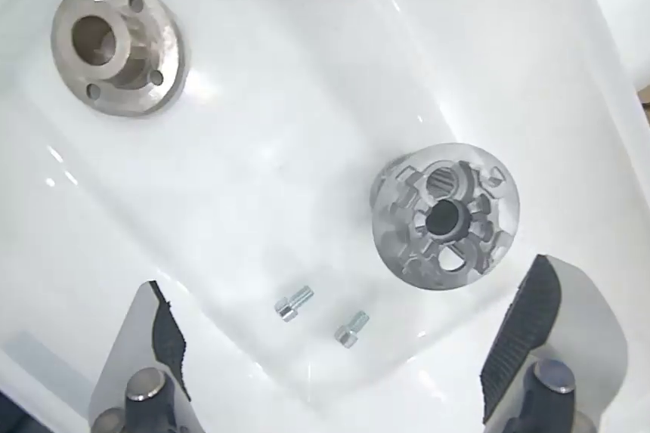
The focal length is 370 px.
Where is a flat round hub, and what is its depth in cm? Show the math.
Position in the image: (145, 38)
Endpoints: (51, 47), (184, 47)
Size in the image = 184 - 51 = 133 px
Real size ≈ 5.4 cm
Distance from the camera = focal length * real size / size in the image = 370 * 5.4 / 133 = 15.0 cm
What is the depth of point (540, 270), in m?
0.097
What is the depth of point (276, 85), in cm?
17.8
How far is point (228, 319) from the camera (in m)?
0.218
